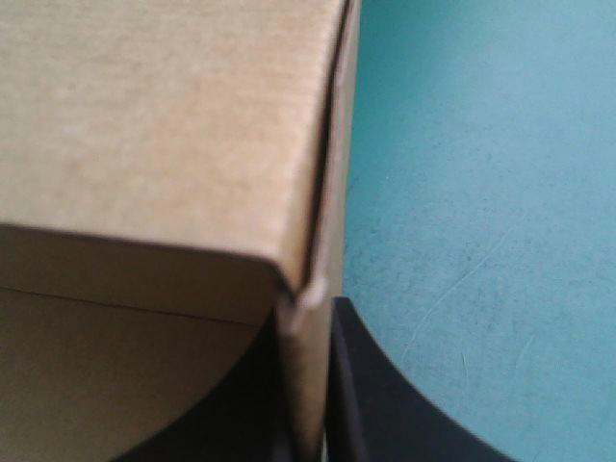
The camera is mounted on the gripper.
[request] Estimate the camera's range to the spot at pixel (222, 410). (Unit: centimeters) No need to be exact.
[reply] The spot at pixel (222, 410) sits about 7 cm away.
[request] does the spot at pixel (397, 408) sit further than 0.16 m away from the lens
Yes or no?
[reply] no
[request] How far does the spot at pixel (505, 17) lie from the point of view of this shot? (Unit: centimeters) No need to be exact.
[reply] 35 cm.
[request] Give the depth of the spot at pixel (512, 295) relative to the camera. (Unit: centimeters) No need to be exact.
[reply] Around 25 cm.
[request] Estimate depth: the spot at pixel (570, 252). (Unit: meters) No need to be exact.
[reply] I'd estimate 0.26 m.
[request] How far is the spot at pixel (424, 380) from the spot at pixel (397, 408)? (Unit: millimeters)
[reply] ~174 mm
